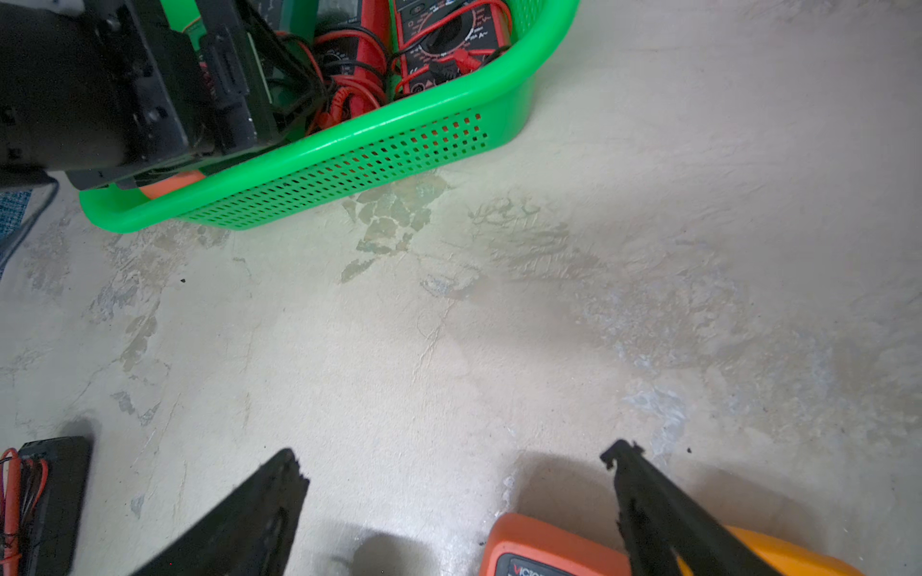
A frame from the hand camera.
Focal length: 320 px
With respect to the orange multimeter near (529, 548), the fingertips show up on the left side of the frame.
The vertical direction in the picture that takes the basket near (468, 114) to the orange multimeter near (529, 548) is down.
